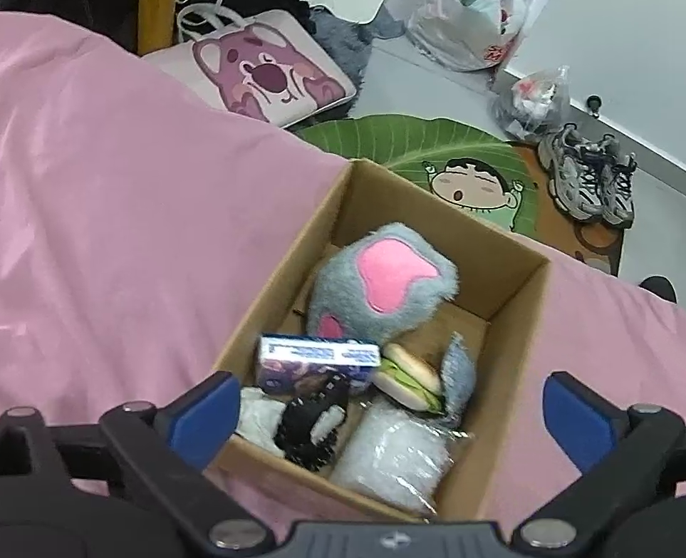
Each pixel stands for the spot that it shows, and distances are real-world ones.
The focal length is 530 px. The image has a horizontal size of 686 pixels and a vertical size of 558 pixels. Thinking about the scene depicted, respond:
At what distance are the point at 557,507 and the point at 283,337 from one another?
25.2 cm

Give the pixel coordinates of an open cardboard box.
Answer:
(512, 304)

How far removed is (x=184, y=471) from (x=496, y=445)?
0.229 meters

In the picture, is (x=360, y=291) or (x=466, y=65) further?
(x=466, y=65)

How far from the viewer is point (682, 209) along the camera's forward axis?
1.328 m

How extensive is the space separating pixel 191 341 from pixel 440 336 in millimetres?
181

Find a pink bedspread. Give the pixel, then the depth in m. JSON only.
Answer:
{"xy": [42, 204], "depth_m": 0.365}

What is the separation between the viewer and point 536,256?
33.9cm

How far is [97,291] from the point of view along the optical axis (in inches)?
13.74

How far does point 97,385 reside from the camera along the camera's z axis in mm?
319

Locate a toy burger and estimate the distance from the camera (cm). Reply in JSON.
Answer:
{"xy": [410, 380], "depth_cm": 31.6}

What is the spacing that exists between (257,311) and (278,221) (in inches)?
5.62

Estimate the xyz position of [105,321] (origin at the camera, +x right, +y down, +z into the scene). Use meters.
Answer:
(-0.165, 0.030, 0.341)

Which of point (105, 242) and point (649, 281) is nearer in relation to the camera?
point (105, 242)

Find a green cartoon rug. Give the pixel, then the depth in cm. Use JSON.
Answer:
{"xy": [456, 162], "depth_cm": 115.4}

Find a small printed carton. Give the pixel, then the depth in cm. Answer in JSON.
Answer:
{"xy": [318, 358], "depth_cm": 30.8}

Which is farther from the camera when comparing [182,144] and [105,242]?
[182,144]

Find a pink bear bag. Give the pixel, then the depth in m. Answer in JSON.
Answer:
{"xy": [263, 77], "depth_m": 0.989}

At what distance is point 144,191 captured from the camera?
395 millimetres

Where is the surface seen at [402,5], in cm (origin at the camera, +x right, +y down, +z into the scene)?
(16.2, -80.4, 140.6)

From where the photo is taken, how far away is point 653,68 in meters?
1.125

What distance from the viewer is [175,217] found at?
39.3 cm

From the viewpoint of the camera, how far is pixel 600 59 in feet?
3.834
